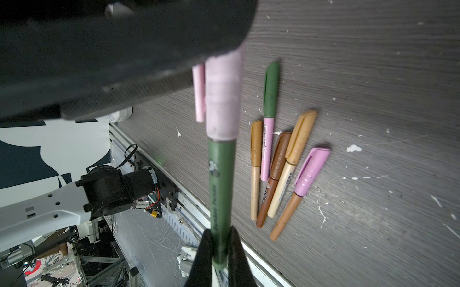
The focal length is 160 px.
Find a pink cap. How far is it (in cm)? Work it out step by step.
Location: (318, 154)
Opposite edges: (296, 193), (322, 147)
Apparent size = sqrt((322 - 296)^2 + (193 - 147)^2) = 53 px
True size ≈ 5.7 cm
Depth = focal length * true size / apparent size = 160 * 5.7 / 53 = 17.2 cm
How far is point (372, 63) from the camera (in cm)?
13.9
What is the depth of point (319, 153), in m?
0.17
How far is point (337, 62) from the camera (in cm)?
15.4
